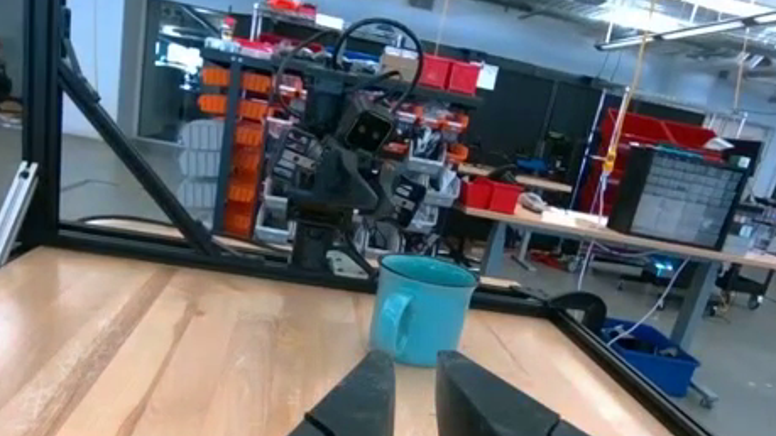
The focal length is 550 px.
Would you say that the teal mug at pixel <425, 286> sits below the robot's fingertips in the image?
No.

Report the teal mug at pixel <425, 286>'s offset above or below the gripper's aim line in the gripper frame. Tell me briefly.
Move the gripper 5.6 inches down.

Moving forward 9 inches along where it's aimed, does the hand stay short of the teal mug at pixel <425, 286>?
Yes

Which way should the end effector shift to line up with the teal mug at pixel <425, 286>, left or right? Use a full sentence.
Horizontally, the teal mug at pixel <425, 286> is offset from the gripper to the right.

